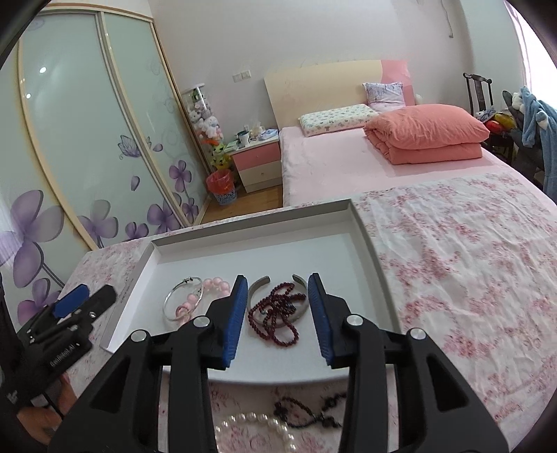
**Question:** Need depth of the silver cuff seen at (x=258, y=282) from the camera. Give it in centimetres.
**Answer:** Approximately 23.1 cm.

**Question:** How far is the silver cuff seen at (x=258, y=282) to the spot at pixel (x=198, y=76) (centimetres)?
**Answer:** Approximately 228.4 cm.

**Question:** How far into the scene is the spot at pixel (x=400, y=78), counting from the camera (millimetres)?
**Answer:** Approximately 1529 mm.

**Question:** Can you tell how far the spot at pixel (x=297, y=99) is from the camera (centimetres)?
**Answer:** Approximately 178.8 cm.

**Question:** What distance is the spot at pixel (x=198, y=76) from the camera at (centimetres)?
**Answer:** Approximately 167.8 cm.

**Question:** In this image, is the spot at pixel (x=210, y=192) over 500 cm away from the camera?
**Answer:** No.

